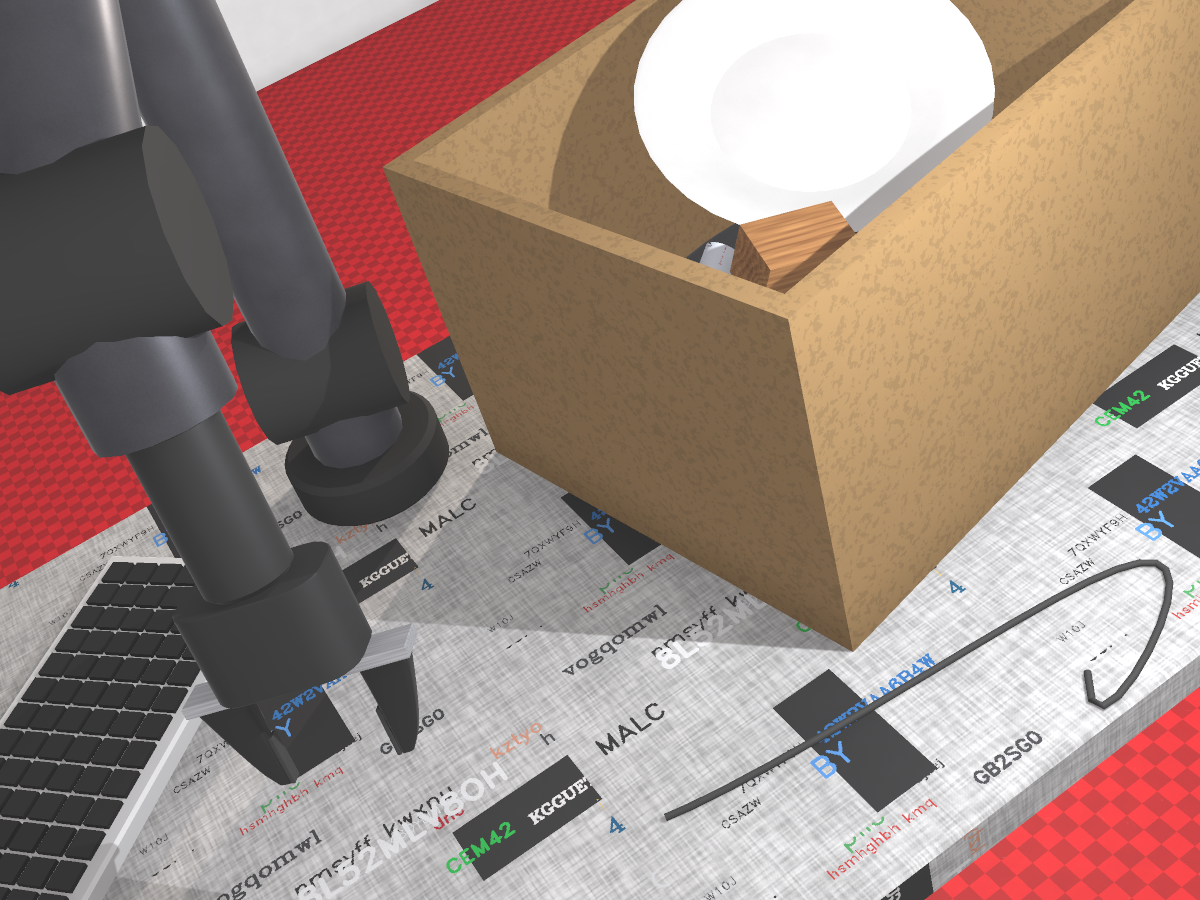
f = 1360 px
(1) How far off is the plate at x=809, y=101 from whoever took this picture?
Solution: 0.778 metres from the camera.
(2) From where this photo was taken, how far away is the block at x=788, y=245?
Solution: That's 0.666 metres.
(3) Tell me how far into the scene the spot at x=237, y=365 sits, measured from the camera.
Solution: 0.819 metres, roughly.
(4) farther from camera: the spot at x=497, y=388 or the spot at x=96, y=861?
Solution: It would be the spot at x=497, y=388.
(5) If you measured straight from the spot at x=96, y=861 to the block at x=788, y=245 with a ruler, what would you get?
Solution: That's roughly 0.479 metres.
